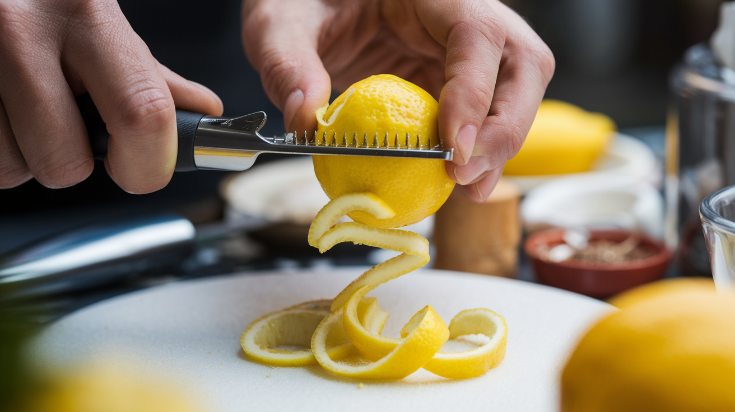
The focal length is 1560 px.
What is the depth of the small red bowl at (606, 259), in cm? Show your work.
Opposite edges: (526, 253), (670, 256)
True size ≈ 6.8 cm
Size in the image = √((670 - 526)² + (256 - 253)²) = 144 px
Depth = focal length × true size / size in the image = 1560 × 6.8 / 144 = 73.7 cm
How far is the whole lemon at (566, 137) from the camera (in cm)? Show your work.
Opposite edges: (503, 173), (613, 122)
True size ≈ 7.8 cm
Size in the image = √((613 - 503)² + (173 - 122)²) = 121 px
Depth = focal length × true size / size in the image = 1560 × 7.8 / 121 = 100.6 cm
